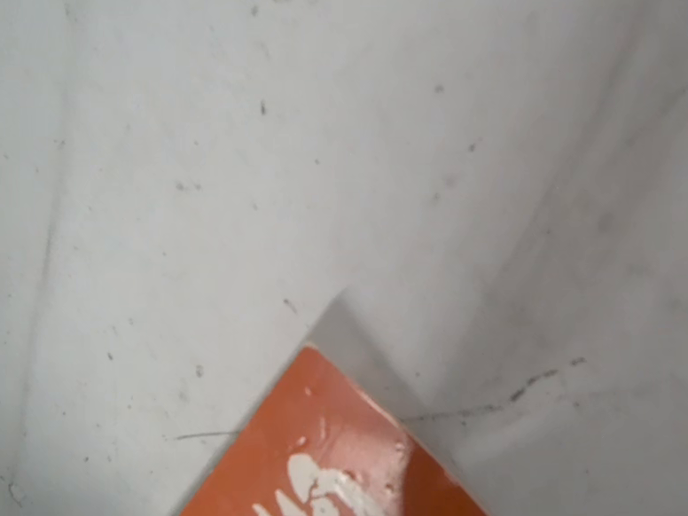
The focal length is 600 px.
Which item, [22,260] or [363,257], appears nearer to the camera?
[363,257]

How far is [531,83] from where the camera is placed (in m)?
0.07

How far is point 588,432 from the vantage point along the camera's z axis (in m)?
0.07

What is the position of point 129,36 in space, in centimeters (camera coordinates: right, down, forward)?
(-3.6, -3.5, 11.8)

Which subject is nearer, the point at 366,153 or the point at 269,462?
the point at 366,153

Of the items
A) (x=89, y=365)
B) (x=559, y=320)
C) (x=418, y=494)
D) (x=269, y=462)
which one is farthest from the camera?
(x=89, y=365)

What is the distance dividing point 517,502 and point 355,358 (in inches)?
1.34

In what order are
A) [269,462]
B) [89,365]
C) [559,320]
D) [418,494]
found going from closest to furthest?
[559,320] < [418,494] < [269,462] < [89,365]

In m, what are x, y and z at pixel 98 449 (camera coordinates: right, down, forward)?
(-0.060, 0.046, 0.161)

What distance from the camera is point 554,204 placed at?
0.07 meters

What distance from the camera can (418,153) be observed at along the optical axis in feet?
0.28

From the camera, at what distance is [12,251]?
6.39 inches

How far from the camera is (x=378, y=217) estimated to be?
9.2 centimetres

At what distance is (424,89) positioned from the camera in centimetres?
8.3

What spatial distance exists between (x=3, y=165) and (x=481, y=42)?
0.12m

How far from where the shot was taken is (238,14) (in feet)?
0.33

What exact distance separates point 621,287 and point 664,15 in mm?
29

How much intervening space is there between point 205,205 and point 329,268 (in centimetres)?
2.9

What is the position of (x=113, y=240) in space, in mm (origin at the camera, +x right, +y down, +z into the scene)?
(-46, -2, 135)

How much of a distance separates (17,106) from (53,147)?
0.043 feet

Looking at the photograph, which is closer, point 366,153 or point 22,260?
point 366,153

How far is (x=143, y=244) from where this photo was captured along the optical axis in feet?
0.42

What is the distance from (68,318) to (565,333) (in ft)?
0.40
